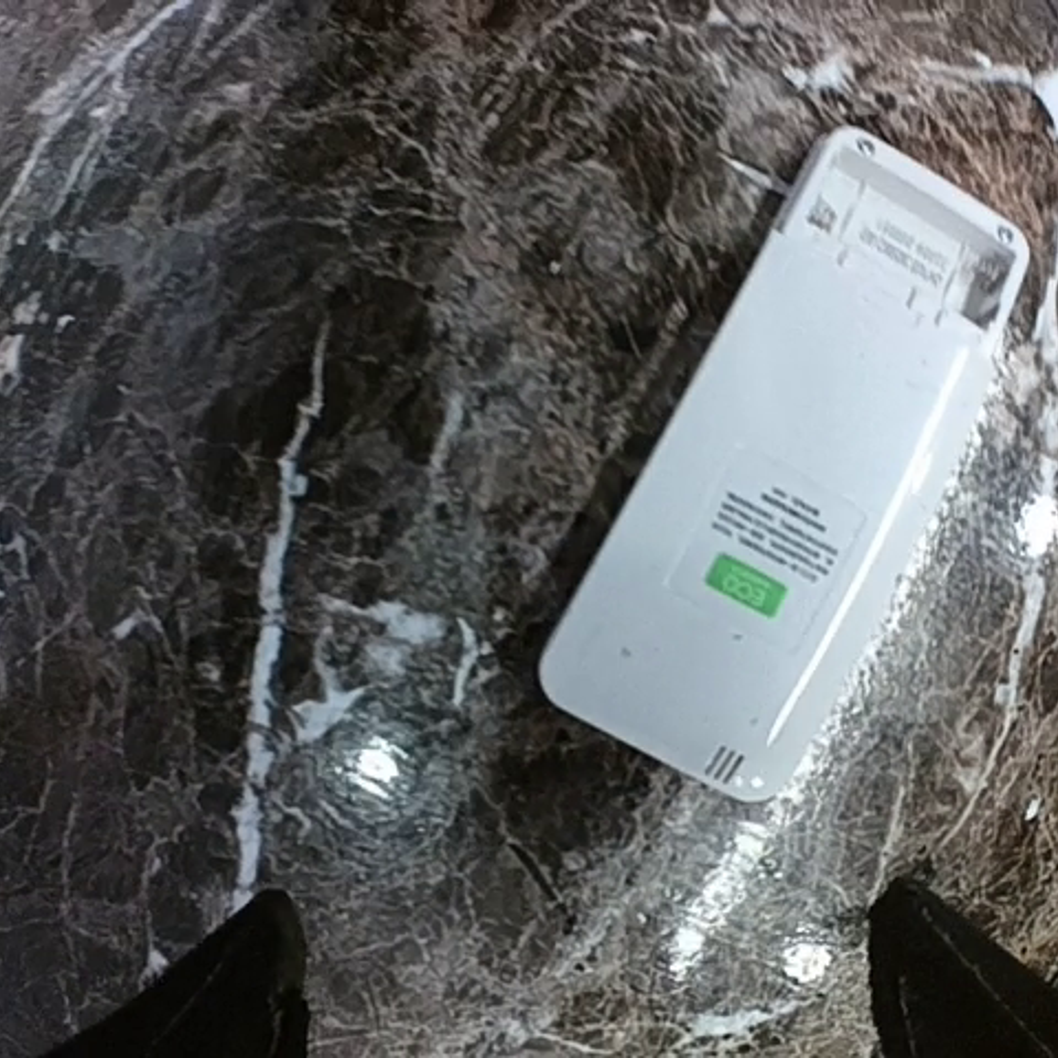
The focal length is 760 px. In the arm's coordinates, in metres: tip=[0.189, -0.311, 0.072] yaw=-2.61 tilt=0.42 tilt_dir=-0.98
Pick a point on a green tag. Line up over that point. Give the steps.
Green tag: at (735, 578)
Going straight down, the gripper lands at: (595, 782)
Error right in the picture: about 0.027 m
Error up in the picture: about 0.044 m
Picture right, in the arm's axes = (cos(yaw), sin(yaw)) = (cos(-2.61), sin(-2.61)) = (-0.862, -0.507)
Picture up, in the arm's axes = (-sin(yaw), cos(yaw)) = (0.507, -0.862)
Move = error right * picture right + error up * picture up = 0.027 * (-0.862, -0.507) + 0.044 * (0.507, -0.862) = (-0.001, -0.052) m
Goal = tip + move = (0.189, -0.311) + (-0.001, -0.052) = (0.188, -0.363) m
Length of the move = sqrt((-0.001)^2 + (-0.052)^2) = 0.052 m
Already lined up (within 0.02 m)? 0.052 >= 0.02, so no
